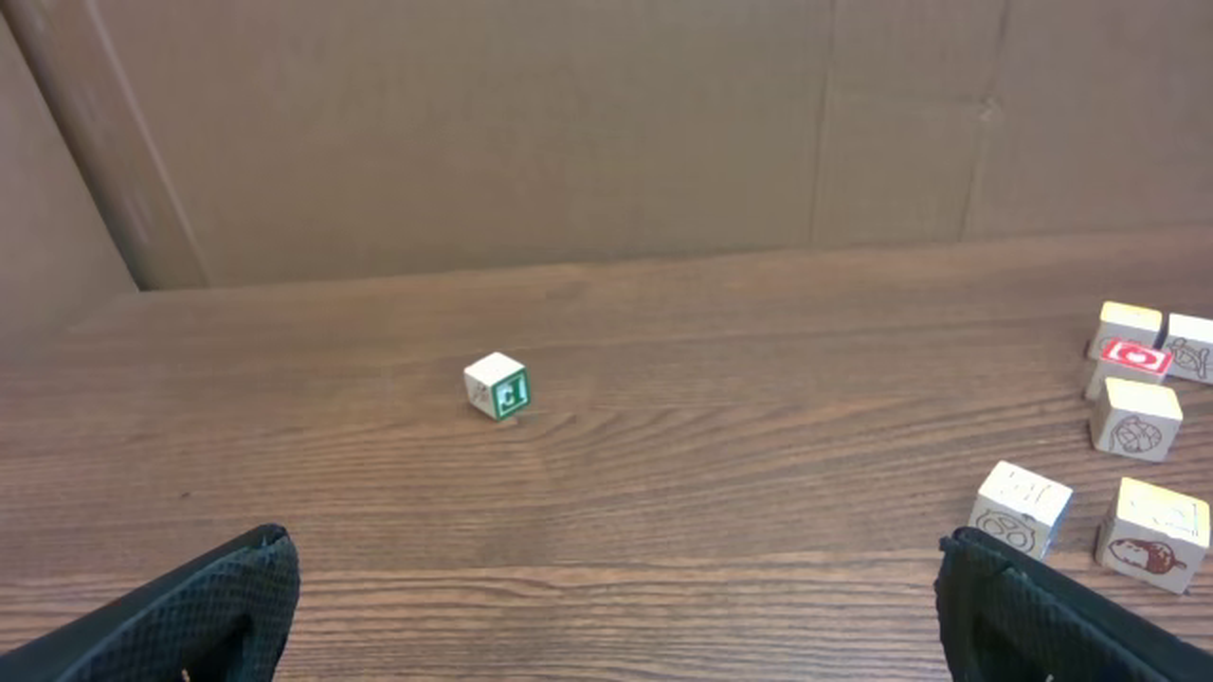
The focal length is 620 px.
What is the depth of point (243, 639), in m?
0.08
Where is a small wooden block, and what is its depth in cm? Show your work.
Position in the image: (1140, 415)
Endpoints: (1129, 454), (1143, 386)
Size in pixels = sqrt((1143 - 1129)^2 + (454 - 386)^2) = 69 px
Actual size ≈ 3.7 cm
Depth = focal length * actual size / size in pixels = 620 * 3.7 / 69 = 33.2 cm
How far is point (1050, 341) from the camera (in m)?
0.43
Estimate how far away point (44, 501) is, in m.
0.37
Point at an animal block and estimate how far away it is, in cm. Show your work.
Position in the image: (495, 377)
Endpoints: (484, 358), (512, 413)
Size in pixels = sqrt((512 - 484)^2 + (413 - 358)^2) = 62 px
Actual size ≈ 4.1 cm
Depth = focal length * actual size / size in pixels = 620 * 4.1 / 62 = 41.0 cm
